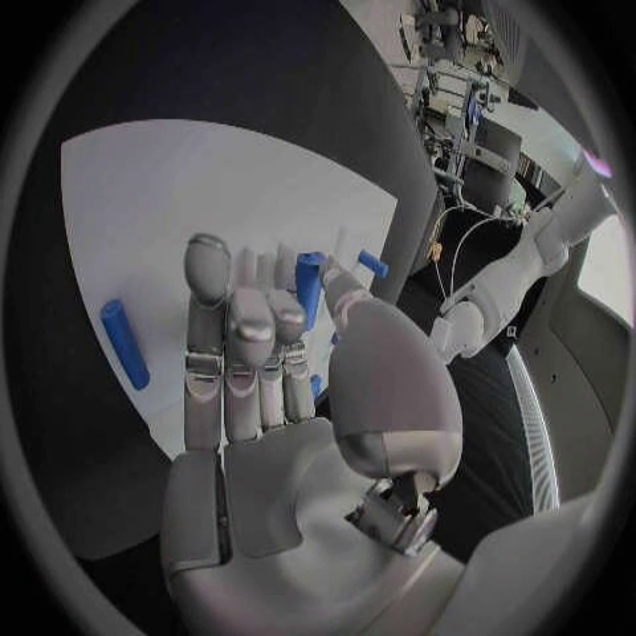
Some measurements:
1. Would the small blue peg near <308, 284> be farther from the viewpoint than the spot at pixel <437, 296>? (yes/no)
no
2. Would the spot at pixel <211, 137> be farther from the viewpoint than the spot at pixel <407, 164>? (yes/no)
no
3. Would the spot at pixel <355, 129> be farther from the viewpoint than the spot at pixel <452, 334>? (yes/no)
no
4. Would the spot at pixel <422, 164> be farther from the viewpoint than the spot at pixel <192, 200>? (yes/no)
yes
